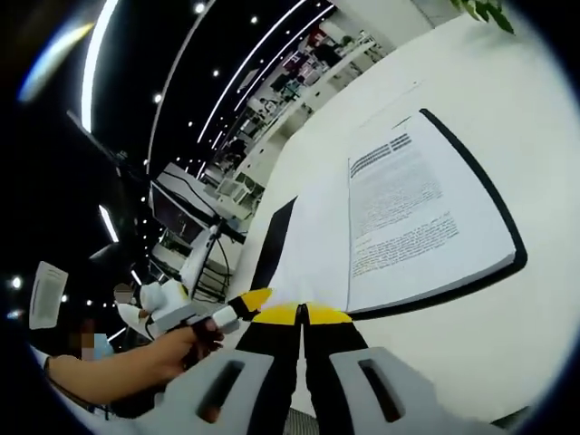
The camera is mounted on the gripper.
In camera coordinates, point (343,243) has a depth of 26.0 centimetres.
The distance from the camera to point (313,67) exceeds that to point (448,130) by 333.8 centimetres.
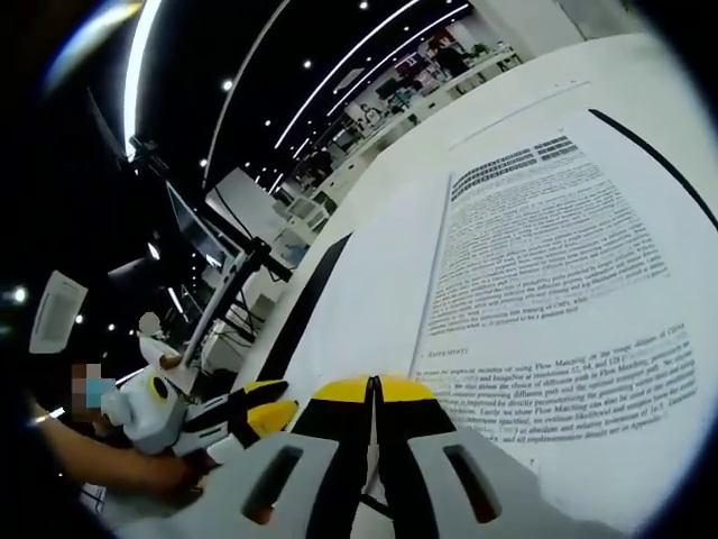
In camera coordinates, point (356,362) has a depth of 15.9 centimetres.
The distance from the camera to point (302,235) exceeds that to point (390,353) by 337.2 centimetres.
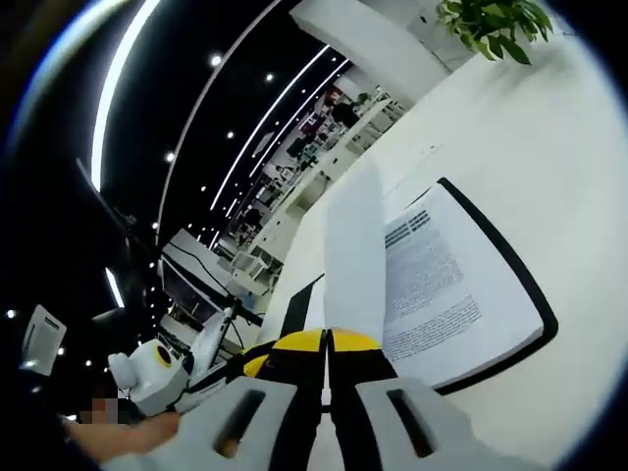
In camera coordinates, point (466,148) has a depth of 29.9 centimetres.
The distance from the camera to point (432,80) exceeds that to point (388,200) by 130.1 centimetres.
